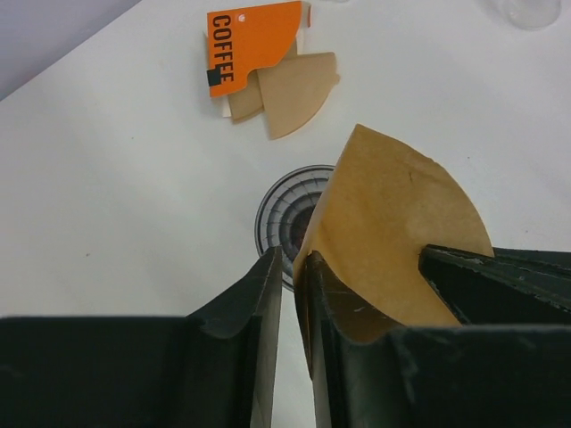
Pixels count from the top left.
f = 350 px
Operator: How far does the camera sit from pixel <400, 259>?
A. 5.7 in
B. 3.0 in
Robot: A. 5.7 in
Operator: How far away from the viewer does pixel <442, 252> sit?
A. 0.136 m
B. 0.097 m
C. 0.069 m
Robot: A. 0.136 m
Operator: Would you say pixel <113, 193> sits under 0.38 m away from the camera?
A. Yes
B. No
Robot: B. No
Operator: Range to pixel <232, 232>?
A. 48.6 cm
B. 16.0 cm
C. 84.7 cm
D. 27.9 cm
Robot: A. 48.6 cm
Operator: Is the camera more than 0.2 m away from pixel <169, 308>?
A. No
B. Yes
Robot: B. Yes
